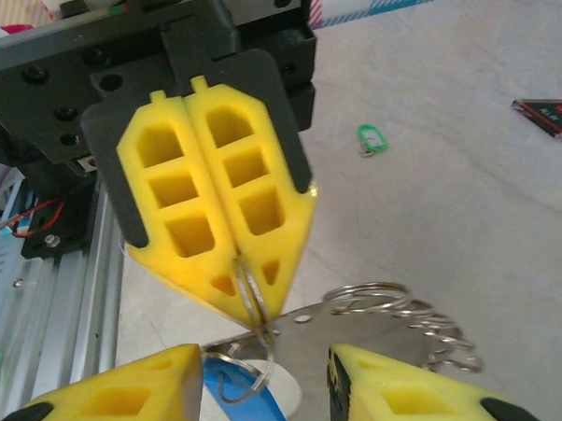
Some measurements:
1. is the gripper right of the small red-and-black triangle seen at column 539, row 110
No
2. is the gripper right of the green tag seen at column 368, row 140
No
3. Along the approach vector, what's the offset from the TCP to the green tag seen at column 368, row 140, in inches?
13.0 in
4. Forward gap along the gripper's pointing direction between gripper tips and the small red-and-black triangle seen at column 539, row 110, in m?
0.323 m
